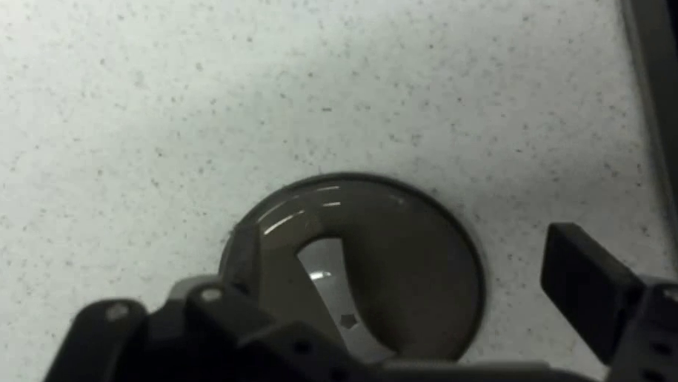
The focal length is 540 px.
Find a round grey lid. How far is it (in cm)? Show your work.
Pixel: (361, 266)
Opposite edges: (253, 209), (479, 319)
Apparent span = √((479 − 253)² + (319 − 209)²) = 251 px
Real span ≈ 10.5 cm
Depth = focal length × real span / apparent span = 540 × 10.5 / 251 = 22.6 cm
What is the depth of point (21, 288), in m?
0.252
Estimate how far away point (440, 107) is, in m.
0.202
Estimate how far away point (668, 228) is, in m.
0.212
